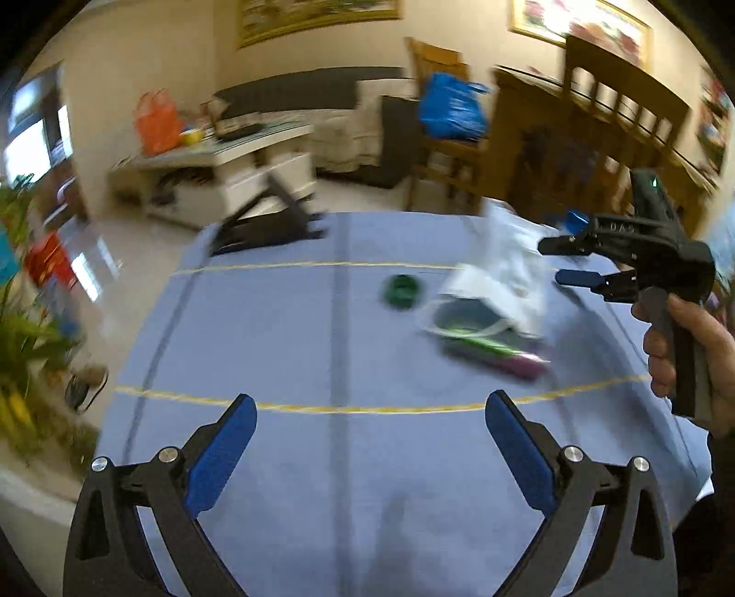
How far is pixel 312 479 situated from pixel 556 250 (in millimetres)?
266

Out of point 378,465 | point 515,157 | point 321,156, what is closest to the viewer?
point 378,465

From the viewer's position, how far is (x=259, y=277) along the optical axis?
276 millimetres

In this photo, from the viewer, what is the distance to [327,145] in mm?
1492

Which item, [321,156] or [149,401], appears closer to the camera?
[149,401]

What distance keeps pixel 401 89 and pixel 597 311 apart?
2023mm

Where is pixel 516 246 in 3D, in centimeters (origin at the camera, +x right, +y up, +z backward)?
(14.7, 7.1, -25.0)

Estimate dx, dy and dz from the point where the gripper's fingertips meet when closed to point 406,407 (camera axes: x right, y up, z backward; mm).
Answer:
(25, -27, -54)

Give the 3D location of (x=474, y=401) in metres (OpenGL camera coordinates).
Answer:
(0.076, -0.061, -0.188)

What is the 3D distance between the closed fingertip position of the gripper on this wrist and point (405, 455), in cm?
6.4

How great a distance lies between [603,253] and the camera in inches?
6.95

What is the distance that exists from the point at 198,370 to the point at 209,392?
2.6 cm

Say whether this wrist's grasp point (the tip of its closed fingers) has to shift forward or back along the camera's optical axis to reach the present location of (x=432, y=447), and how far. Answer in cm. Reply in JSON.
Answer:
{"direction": "forward", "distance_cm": 3.4}

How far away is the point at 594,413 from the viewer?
170mm

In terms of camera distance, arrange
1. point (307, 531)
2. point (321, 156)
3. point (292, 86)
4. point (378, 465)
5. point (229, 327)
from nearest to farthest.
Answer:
point (307, 531)
point (378, 465)
point (229, 327)
point (321, 156)
point (292, 86)

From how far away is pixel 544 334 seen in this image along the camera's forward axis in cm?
23.2

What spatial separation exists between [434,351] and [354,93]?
7.645 ft

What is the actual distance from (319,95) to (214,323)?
2468 mm

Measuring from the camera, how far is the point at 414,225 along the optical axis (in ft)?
1.168

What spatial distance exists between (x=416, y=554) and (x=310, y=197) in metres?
1.640

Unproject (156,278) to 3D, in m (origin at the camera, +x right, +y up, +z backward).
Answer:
(-0.974, 0.180, -1.010)

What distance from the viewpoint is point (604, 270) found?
32.6cm

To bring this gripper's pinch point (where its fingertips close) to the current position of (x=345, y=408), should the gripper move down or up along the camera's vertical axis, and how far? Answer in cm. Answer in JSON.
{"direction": "down", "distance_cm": 2.6}

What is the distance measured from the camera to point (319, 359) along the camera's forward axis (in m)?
0.210

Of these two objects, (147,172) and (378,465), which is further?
(147,172)

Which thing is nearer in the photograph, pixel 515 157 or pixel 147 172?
pixel 515 157

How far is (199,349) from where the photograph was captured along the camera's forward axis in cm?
21.0
